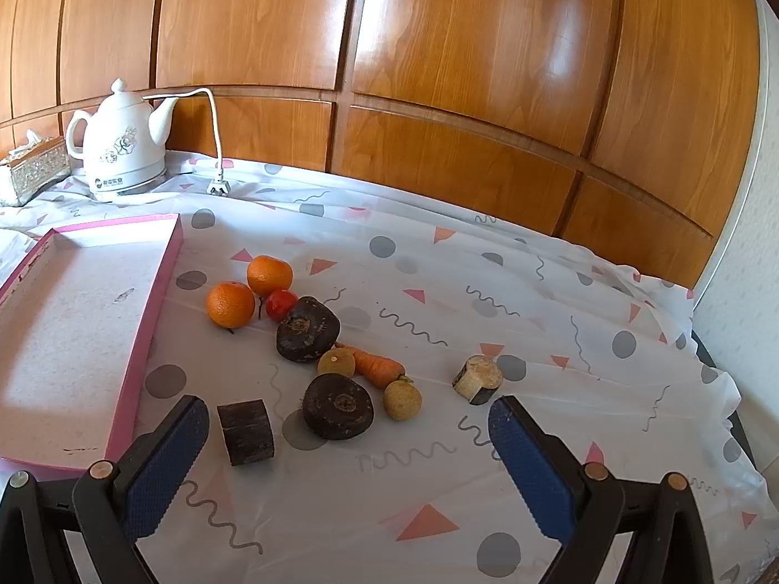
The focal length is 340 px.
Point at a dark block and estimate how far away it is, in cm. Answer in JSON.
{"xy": [246, 431], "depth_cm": 16.3}
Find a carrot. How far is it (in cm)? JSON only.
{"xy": [379, 367], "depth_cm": 23.8}
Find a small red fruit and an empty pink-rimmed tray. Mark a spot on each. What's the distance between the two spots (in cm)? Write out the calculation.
Small red fruit: at (281, 305), depth ~ 27.0 cm
Empty pink-rimmed tray: at (156, 298), depth ~ 24.6 cm
Gap across the image ~ 10.2 cm
Depth gap = 27.0 - 24.6 = 2.4 cm
Distance = sqrt(gap across the image**2 + depth gap**2) = sqrt(10.2**2 + 2.4**2) = 10.5 cm
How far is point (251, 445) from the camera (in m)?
0.163
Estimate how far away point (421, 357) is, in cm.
27.4
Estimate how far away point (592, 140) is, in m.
0.377
